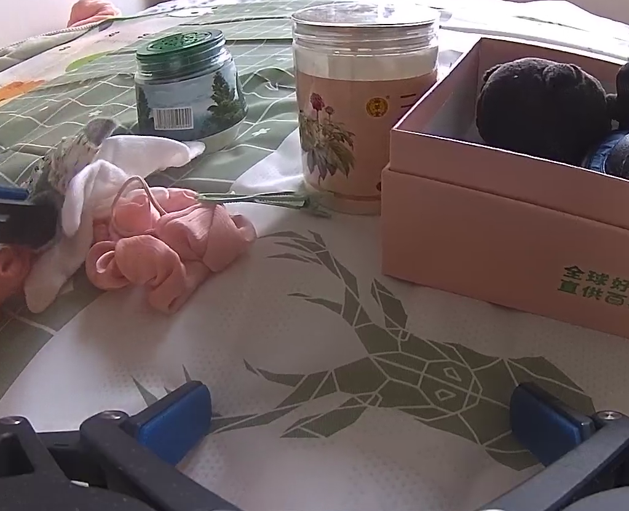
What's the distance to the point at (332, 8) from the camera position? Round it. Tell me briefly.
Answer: I'd estimate 22 cm.
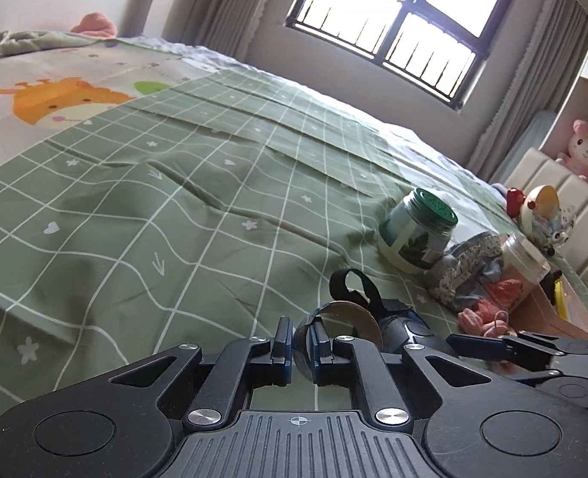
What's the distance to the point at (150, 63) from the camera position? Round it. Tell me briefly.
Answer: I'd estimate 63 cm.
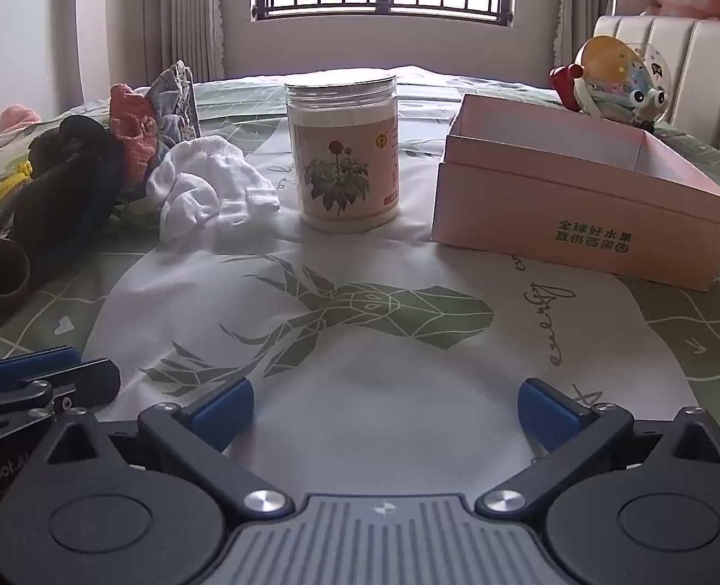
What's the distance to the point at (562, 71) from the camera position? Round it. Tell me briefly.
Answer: I'd estimate 76 cm.
